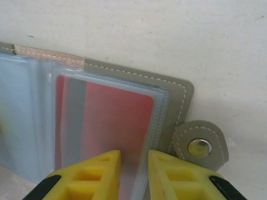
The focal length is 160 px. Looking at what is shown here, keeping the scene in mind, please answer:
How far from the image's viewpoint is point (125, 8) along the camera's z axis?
8.0 cm

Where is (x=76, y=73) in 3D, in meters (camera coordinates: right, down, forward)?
(-0.031, -0.015, 0.090)

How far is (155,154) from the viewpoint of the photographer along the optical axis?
0.272ft

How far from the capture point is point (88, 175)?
0.07 metres

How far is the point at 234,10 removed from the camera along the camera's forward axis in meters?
0.07

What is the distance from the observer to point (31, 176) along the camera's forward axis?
128 mm

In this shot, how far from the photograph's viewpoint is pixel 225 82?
7.6 centimetres

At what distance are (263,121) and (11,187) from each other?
20.1 centimetres

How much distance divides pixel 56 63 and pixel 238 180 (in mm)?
119

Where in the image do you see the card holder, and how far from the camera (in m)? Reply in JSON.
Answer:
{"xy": [177, 93], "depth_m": 0.081}

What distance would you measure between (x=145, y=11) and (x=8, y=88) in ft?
0.32

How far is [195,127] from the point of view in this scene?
0.08 m

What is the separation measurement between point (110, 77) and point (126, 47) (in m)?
0.02

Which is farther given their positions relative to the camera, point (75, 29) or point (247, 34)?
point (75, 29)

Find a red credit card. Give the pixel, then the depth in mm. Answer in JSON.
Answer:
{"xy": [121, 121], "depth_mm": 89}

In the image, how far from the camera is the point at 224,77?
7.6cm

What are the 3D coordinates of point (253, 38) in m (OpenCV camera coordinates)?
(0.051, -0.026, 0.069)
